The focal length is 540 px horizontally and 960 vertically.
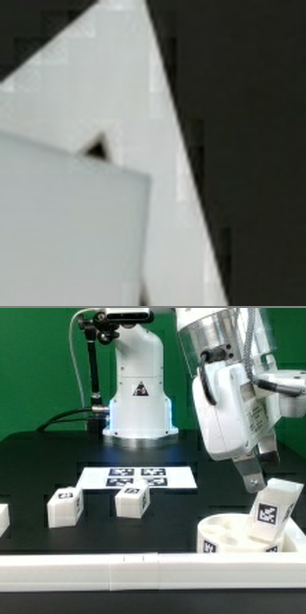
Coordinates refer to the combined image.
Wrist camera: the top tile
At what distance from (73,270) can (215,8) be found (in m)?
0.118

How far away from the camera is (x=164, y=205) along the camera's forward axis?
15.8cm

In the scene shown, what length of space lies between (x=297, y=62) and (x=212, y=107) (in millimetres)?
30

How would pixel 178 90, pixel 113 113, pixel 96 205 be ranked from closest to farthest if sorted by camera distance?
pixel 96 205, pixel 113 113, pixel 178 90

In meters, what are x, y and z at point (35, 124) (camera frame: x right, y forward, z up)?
(-0.034, 0.153, 0.005)

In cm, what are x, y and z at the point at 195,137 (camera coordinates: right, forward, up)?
(1.4, 19.0, 0.3)

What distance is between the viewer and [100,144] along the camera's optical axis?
0.530ft

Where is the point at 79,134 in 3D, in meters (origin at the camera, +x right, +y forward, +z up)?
(-0.021, 0.155, 0.003)

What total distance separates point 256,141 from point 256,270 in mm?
25

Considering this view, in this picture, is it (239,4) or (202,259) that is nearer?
(202,259)

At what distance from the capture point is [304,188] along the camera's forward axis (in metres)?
0.194

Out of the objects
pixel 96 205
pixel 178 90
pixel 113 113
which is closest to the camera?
pixel 96 205

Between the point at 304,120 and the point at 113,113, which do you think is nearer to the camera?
the point at 113,113

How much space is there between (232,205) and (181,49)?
0.035 meters

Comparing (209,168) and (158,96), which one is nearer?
(158,96)

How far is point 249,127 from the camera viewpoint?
0.192 metres

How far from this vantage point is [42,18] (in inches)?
7.25

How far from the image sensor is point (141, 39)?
0.521 feet

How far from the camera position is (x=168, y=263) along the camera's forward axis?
0.157 m

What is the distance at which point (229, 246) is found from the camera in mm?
190

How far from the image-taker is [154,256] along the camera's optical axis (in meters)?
0.157

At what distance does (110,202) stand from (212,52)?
11.0cm
